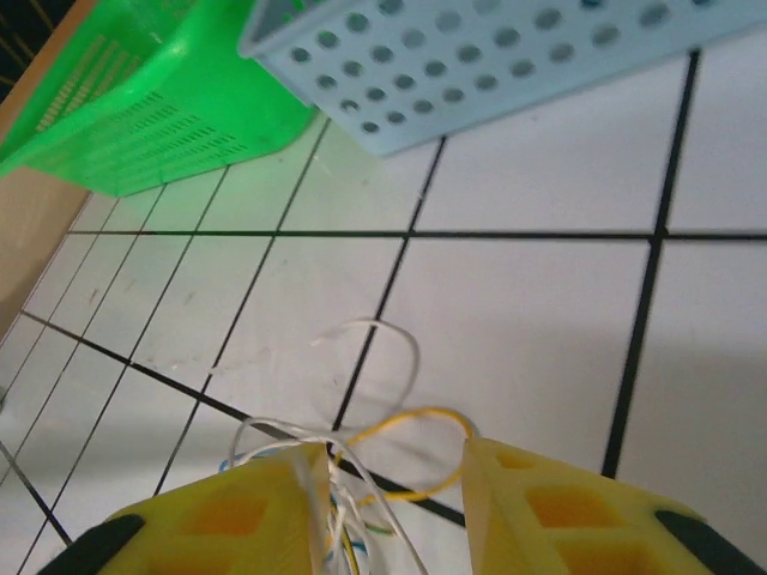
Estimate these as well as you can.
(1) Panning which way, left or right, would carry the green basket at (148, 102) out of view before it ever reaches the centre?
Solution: Right.
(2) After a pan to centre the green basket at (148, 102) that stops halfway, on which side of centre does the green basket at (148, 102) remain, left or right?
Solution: Left.
